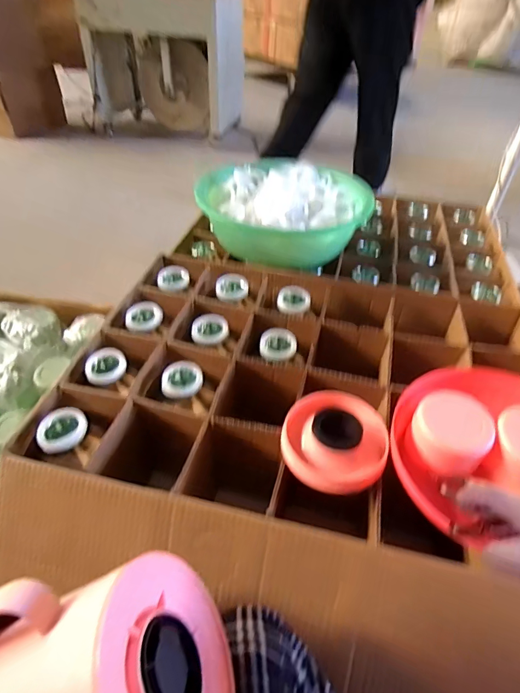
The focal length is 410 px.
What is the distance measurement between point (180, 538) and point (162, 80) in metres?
2.62

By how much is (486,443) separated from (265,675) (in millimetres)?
314

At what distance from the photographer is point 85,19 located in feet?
6.93

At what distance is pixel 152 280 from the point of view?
2.536 feet

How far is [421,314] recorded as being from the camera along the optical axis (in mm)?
767

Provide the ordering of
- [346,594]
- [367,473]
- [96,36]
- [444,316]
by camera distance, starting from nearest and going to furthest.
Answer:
[346,594] < [367,473] < [444,316] < [96,36]

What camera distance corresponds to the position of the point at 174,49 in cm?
224.4

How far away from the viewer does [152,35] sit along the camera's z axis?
2.21 metres

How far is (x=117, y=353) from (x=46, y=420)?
132 mm

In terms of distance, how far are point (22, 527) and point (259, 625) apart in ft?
0.98

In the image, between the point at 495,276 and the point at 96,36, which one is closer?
the point at 495,276

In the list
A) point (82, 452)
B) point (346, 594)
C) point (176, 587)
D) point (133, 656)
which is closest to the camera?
point (133, 656)

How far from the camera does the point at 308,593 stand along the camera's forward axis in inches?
17.14

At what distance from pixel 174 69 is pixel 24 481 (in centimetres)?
253.2

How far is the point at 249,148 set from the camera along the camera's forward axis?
2.32 m

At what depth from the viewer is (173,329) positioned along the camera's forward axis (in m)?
0.67

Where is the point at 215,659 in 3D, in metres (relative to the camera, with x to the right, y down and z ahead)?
(-0.031, 0.218, 0.286)

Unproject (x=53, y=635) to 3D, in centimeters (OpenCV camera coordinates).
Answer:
(-11.9, 16.7, 23.7)

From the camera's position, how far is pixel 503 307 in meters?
0.73

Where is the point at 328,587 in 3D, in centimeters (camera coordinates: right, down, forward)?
(7.2, 25.3, 43.2)

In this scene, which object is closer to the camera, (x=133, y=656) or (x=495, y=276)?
(x=133, y=656)

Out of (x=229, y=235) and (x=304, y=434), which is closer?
(x=304, y=434)

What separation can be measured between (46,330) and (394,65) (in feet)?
5.55
